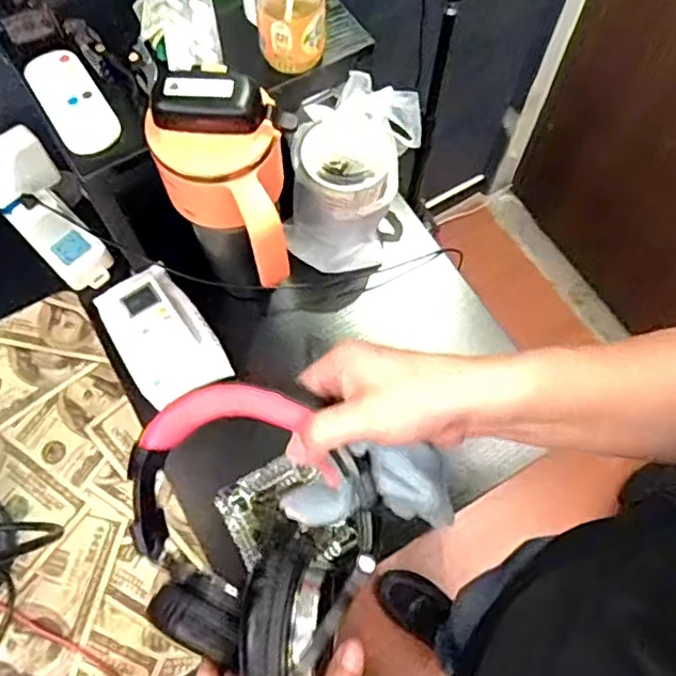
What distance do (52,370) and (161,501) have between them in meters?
0.19

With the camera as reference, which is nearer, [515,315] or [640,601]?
[640,601]

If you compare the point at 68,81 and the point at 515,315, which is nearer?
the point at 68,81

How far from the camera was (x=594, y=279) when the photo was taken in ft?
5.51

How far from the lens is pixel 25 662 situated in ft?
1.85

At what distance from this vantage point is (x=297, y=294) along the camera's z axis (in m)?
0.70

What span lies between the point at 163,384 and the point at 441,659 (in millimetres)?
973

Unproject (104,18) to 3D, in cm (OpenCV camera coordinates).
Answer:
(-27.2, -37.2, 74.0)

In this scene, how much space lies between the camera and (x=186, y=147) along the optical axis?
1.597ft

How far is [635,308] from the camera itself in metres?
1.62

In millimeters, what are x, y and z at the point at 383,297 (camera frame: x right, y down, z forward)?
(51, -45, 711)

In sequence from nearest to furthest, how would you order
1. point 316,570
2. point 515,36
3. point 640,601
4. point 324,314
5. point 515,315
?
point 640,601 → point 316,570 → point 324,314 → point 515,36 → point 515,315

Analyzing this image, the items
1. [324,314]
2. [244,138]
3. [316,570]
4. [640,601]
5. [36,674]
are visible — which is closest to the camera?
[640,601]

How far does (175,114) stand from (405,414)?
0.895 feet

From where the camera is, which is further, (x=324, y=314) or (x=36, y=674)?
(x=324, y=314)

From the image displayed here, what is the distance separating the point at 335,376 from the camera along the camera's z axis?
39.3 cm

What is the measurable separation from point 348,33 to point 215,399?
0.40m

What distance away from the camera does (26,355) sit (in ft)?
2.21

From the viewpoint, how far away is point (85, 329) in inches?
26.92

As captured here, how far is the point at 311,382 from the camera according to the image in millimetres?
411

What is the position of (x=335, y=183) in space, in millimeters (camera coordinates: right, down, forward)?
(-2, -149, 613)

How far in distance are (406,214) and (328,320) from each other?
16.2 centimetres

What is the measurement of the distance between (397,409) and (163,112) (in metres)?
0.28
